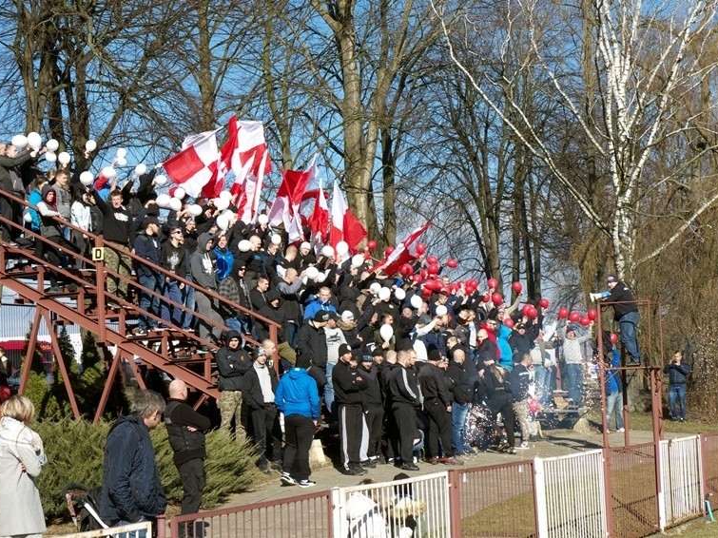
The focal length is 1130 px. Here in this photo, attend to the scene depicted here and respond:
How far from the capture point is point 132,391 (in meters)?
18.1

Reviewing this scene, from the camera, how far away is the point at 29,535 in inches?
338

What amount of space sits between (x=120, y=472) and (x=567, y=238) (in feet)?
101

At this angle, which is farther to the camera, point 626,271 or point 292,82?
point 292,82

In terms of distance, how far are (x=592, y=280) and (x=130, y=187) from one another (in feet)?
48.4

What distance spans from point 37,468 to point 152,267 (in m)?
7.07

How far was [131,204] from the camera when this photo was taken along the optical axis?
17.1 metres

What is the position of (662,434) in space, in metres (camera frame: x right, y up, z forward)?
(5.27, -2.88, 19.73)

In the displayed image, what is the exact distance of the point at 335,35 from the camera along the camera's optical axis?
99.6 ft

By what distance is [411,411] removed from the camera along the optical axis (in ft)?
53.2

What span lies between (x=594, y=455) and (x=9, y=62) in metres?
14.6

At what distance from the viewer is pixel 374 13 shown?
31301 mm

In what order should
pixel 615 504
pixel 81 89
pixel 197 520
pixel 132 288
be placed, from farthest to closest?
pixel 81 89
pixel 132 288
pixel 615 504
pixel 197 520

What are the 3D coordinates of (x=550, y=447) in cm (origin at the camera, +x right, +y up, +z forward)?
(322, -300, 1909)

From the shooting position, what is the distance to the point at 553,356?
878 inches

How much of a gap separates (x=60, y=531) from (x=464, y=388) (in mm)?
7229

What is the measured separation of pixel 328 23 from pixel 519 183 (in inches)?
408

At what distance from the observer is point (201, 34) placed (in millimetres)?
23555

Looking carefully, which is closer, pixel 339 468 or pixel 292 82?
pixel 339 468

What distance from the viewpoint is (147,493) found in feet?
28.4

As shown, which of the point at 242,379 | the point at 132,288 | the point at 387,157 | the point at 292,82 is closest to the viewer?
the point at 242,379

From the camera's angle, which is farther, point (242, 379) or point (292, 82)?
point (292, 82)

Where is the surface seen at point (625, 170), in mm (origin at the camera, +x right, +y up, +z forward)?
(5048, 1866, 21521)
